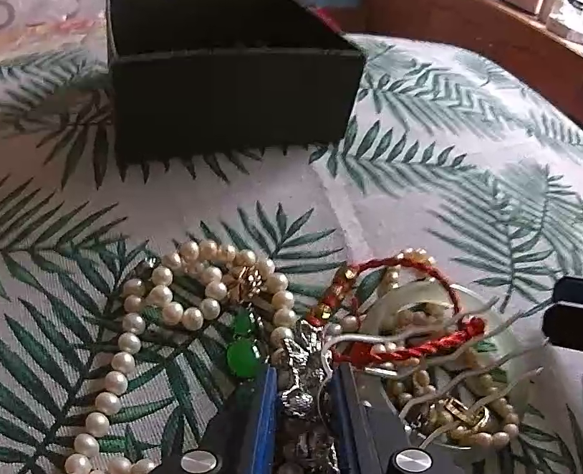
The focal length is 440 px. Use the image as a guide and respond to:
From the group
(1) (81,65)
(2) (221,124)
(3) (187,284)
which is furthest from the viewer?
(1) (81,65)

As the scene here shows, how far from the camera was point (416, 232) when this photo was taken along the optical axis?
0.682 ft

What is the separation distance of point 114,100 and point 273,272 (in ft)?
0.347

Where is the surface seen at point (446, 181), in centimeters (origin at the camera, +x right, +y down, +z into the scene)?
(9.0, -3.3, 24.5)

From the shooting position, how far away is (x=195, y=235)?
0.600ft

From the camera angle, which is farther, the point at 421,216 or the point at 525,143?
the point at 525,143

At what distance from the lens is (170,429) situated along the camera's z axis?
123 mm

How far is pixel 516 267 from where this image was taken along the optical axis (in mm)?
203

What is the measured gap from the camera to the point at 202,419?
0.418 feet

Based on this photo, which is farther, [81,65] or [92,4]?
[92,4]

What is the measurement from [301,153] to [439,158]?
89 millimetres

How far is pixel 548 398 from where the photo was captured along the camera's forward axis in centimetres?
15.0

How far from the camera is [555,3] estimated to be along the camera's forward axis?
4.077ft

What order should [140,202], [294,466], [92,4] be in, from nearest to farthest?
[294,466] < [140,202] < [92,4]

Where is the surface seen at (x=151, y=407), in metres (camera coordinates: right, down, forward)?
(-0.045, 0.053, 0.127)

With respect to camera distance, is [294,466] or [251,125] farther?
[251,125]

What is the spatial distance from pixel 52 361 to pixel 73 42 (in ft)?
3.980

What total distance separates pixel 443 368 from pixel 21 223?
0.188m

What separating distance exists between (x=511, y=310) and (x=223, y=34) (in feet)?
0.841

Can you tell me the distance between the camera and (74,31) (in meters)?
1.103

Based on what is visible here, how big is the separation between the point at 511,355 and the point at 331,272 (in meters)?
0.084

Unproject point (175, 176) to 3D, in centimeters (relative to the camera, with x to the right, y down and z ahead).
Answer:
(-5.6, -3.0, 20.9)

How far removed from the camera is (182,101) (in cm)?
19.5
